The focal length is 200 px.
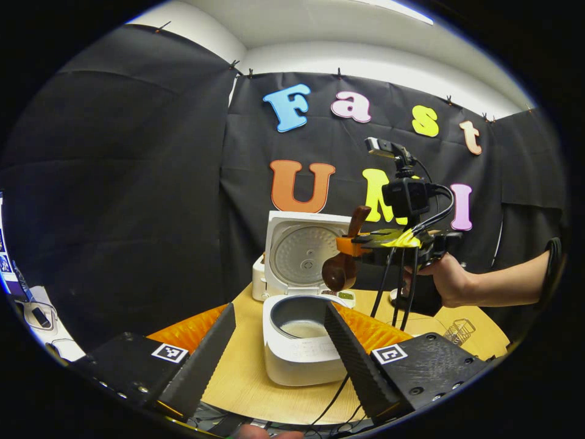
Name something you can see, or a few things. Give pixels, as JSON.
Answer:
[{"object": "light wooden table", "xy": [252, 378]}, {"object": "wooden spoon", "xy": [342, 265]}]

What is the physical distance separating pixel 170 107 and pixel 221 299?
1.116m

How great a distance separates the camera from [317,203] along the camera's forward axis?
2.976ft

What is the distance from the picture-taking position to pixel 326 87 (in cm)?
83.6

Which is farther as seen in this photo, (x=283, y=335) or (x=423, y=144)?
(x=423, y=144)

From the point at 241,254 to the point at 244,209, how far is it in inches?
10.28

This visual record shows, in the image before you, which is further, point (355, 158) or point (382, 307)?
point (355, 158)

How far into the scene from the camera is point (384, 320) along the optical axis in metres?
0.539

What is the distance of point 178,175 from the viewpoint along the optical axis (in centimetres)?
68.1

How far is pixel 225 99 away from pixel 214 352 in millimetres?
1135

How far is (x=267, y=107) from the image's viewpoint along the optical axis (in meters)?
0.890

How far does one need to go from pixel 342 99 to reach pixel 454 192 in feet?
2.705

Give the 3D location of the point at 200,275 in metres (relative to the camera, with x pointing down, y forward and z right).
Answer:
(0.306, 0.823, -0.443)

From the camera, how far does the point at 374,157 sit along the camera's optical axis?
33.68 inches

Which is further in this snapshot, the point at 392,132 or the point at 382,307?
the point at 392,132

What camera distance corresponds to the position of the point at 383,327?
93 mm

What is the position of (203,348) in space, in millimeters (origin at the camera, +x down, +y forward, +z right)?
(77, 73, -47)

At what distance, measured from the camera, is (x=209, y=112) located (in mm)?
740
